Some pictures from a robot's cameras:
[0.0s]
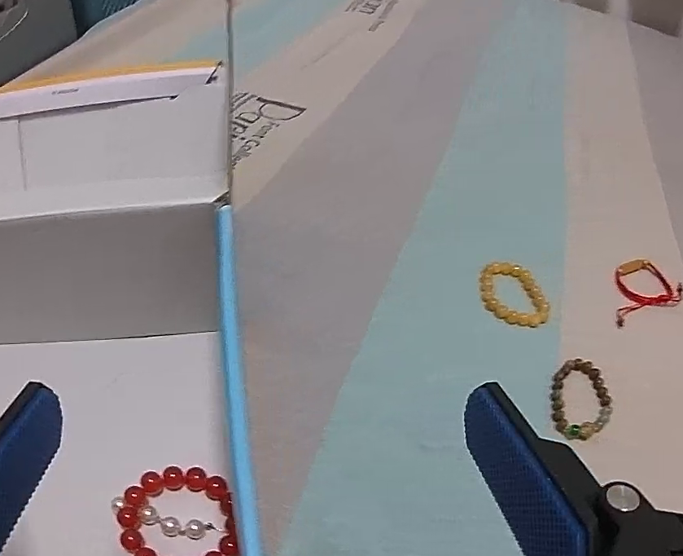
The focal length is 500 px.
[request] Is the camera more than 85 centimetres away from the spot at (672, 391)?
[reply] No.
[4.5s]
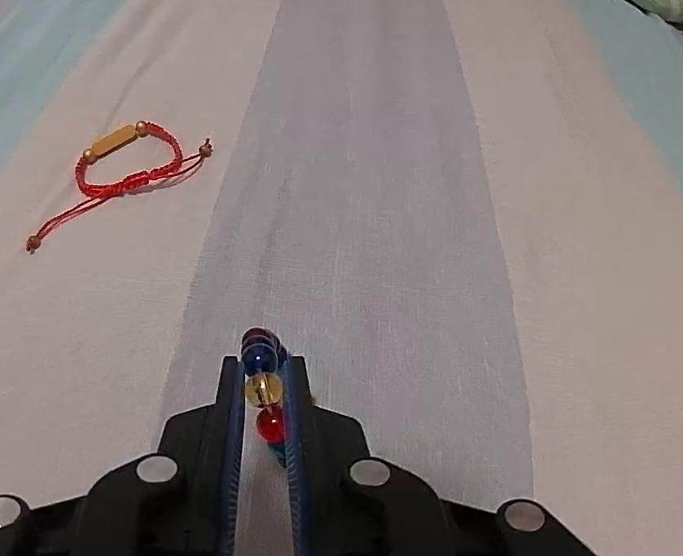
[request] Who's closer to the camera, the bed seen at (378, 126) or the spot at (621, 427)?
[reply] The spot at (621, 427).
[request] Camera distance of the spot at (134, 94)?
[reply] 30.3 centimetres.
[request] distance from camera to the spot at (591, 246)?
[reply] 25.1 centimetres.
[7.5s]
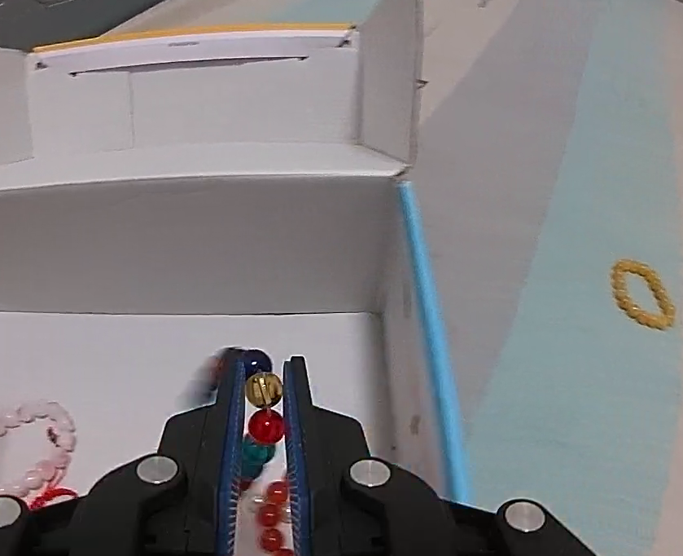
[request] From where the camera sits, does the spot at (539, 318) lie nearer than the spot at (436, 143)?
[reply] Yes.
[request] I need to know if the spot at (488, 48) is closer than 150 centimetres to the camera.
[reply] Yes.
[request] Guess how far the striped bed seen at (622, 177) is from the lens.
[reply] 46.7 centimetres.
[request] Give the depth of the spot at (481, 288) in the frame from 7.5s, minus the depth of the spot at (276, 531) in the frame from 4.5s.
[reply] 19.6 centimetres.
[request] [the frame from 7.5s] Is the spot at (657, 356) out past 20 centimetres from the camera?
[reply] Yes.
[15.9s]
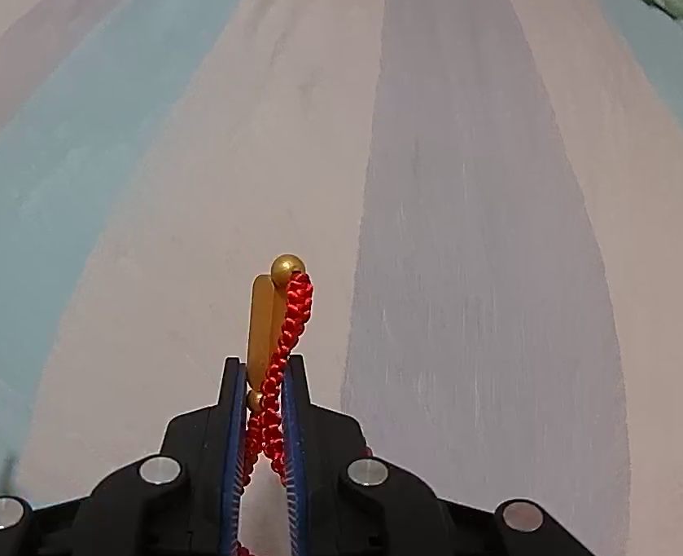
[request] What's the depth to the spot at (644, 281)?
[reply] 27.1 centimetres.
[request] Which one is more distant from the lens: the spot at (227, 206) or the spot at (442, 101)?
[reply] The spot at (442, 101).
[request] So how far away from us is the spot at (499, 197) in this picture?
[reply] 30.2 centimetres.
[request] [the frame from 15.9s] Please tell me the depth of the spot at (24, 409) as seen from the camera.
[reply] 21.0 centimetres.
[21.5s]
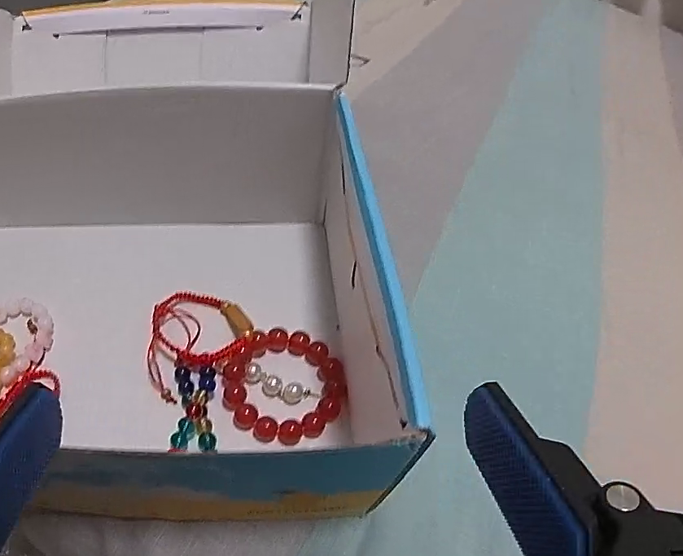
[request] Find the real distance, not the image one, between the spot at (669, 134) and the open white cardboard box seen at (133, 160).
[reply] 74.0 centimetres.
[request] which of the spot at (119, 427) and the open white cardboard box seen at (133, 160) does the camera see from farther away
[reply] The open white cardboard box seen at (133, 160).
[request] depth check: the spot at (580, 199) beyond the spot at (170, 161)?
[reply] Yes.
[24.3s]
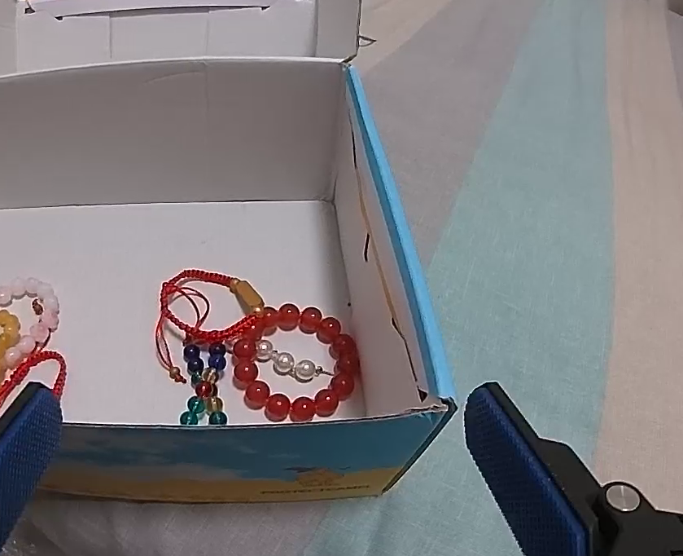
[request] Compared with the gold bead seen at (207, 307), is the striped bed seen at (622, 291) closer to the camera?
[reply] No.
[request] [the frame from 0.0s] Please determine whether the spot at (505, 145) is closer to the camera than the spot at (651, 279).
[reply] No.
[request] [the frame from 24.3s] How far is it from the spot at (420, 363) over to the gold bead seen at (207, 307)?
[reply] 17.4 centimetres.
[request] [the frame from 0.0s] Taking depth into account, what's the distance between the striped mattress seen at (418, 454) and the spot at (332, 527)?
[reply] 7.1 centimetres.
